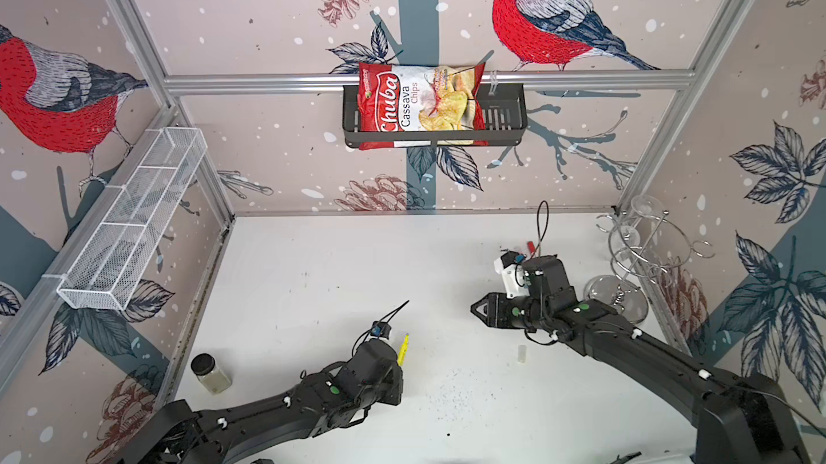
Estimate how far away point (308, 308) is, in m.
1.042
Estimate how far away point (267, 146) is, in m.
1.098
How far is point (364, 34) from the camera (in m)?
0.898
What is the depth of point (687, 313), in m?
0.993
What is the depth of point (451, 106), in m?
0.891
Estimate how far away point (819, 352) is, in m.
0.668
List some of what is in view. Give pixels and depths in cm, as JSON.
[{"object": "red cassava chips bag", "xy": [399, 105], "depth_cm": 89.9}, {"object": "chrome spiral glass holder", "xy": [646, 243], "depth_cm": 116.2}, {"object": "small jar black lid", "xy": [203, 364], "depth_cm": 84.4}, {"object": "black wire basket", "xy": [507, 112], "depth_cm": 96.3}]
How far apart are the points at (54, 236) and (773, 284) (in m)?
1.254
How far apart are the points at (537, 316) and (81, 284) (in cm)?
75.9
